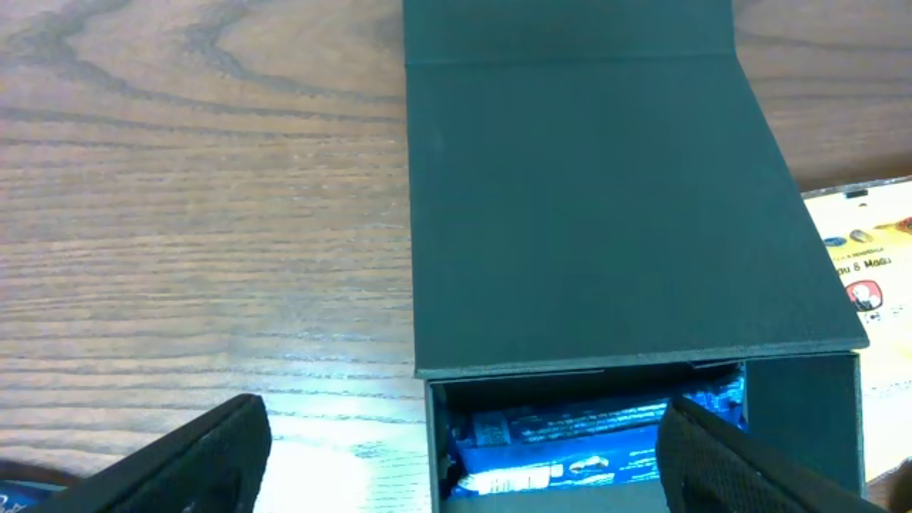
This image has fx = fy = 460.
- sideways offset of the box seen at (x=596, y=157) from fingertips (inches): 2.8 to the right
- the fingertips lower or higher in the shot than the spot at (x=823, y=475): higher
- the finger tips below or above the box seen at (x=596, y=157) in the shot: below
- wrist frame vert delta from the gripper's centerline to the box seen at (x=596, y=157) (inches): 0.5 up
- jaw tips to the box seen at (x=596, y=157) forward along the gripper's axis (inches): 6.7
